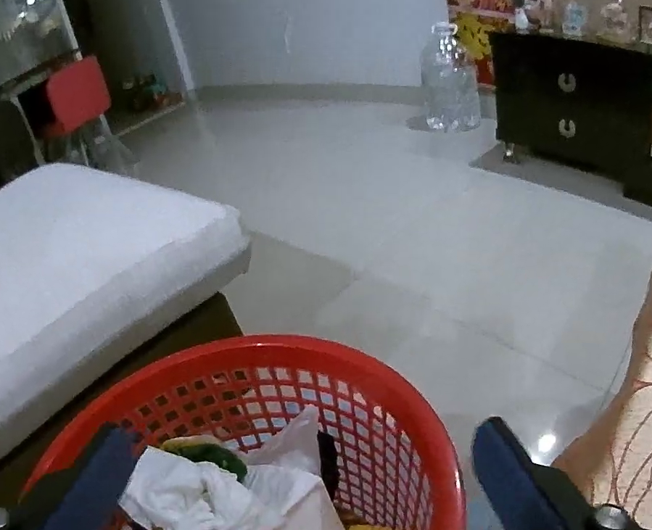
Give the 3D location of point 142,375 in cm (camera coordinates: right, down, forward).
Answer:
(-10.5, 6.2, 23.5)

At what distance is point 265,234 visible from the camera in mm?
1304

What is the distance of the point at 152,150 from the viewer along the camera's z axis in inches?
96.87

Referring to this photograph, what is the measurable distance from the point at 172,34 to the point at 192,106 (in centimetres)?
68.0

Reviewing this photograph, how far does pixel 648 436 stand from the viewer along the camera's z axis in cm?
19.5

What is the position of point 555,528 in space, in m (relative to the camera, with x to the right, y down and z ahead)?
(0.045, 0.049, 0.067)

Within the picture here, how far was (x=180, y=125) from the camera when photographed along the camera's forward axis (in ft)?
9.028

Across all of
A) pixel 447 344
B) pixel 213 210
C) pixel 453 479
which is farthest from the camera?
pixel 447 344

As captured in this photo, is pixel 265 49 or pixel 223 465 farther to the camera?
pixel 265 49

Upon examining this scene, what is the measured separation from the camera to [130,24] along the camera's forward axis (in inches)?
134.77

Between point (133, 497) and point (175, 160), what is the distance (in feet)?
7.155

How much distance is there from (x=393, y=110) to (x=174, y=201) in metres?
1.712

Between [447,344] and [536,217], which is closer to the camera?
[447,344]

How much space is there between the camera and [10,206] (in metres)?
0.686

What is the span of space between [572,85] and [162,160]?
6.367 ft

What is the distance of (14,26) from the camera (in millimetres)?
2306

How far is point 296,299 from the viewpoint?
1016 millimetres

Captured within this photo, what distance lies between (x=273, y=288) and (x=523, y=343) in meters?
0.588

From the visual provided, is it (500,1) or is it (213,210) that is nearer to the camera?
(213,210)

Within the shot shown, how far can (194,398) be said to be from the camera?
248 mm

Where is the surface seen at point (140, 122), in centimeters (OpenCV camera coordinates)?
(-147.3, -117.6, 327.1)

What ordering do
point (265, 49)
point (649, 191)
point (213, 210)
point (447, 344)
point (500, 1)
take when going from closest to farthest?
point (213, 210)
point (447, 344)
point (649, 191)
point (500, 1)
point (265, 49)

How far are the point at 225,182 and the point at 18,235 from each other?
1200mm
